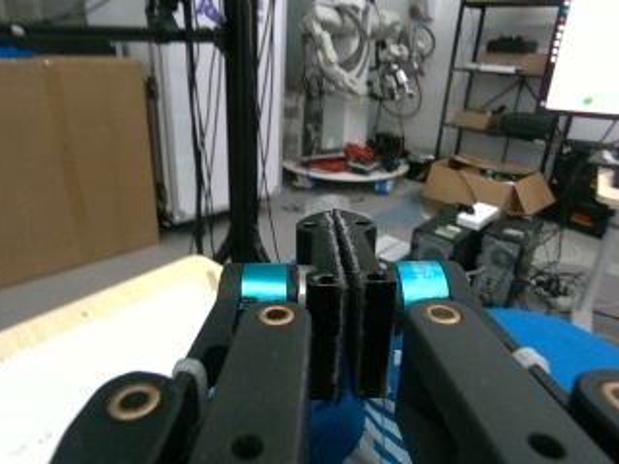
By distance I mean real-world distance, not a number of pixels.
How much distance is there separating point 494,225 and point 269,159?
1384mm

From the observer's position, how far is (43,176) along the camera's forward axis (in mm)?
1641

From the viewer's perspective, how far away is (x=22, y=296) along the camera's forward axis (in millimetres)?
1665

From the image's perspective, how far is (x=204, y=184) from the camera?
1310 millimetres

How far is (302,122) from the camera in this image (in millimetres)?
3130

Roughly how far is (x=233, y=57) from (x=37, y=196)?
1018 millimetres

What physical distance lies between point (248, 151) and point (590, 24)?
115.3 centimetres

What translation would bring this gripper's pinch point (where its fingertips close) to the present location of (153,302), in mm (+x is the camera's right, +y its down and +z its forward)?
(-231, 97, 491)

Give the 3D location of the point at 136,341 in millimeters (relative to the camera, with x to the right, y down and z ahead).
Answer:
(-222, 140, 526)

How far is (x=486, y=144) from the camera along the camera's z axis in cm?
317.3

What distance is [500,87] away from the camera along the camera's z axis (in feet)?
9.968

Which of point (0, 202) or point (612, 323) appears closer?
point (0, 202)

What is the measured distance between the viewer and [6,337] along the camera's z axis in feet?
1.747

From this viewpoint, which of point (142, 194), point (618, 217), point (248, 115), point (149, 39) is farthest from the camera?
point (142, 194)

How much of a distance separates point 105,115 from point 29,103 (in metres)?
0.279

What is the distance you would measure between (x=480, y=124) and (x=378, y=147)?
744mm

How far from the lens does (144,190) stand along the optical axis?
1963mm

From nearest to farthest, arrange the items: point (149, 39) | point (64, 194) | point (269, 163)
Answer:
point (149, 39), point (64, 194), point (269, 163)

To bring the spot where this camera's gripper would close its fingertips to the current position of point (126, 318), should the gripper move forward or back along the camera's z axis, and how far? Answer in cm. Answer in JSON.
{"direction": "forward", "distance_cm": 45.3}

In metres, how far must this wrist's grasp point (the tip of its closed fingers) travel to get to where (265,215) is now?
2.486

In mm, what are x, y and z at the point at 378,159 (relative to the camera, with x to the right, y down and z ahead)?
(500, -532, 3116)

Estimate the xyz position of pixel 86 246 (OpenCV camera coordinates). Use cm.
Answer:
(-102.3, 6.6, 186.9)

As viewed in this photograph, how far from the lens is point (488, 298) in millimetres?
1710

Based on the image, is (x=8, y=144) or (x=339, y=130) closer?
(x=8, y=144)

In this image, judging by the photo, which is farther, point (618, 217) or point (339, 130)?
point (339, 130)

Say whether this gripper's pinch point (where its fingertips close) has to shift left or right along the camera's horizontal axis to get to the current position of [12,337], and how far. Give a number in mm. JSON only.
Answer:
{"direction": "left", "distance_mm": 396}

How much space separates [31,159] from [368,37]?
227.5cm
